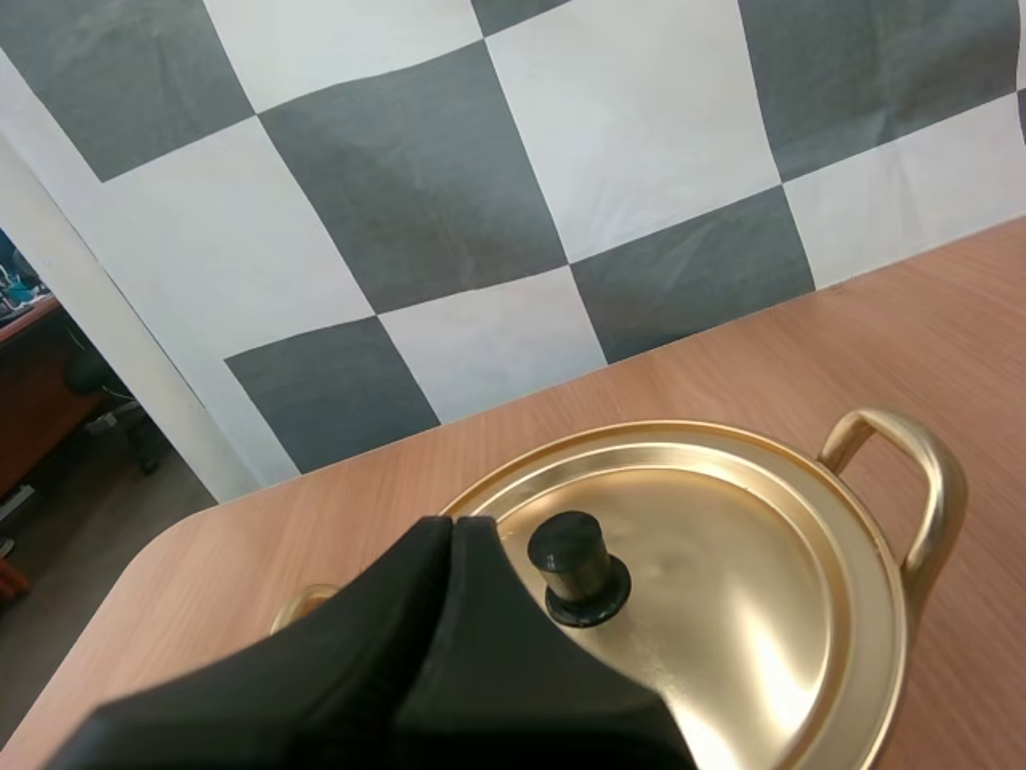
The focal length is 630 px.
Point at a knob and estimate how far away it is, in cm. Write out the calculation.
Pixel: (585, 578)
Opposite edges: (560, 513), (599, 622)
Size in the image = sqrt((599 - 560)**2 + (622 - 513)**2) = 116 px
Physical size ~ 3.3 cm
Distance = focal length * physical size / size in the image = 630 * 3.3 / 116 = 17.9 cm
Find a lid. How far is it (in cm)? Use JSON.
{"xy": [757, 613], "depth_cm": 17.6}
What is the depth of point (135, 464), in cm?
276.1
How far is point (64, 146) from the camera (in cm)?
44.5
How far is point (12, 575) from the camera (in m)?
2.06
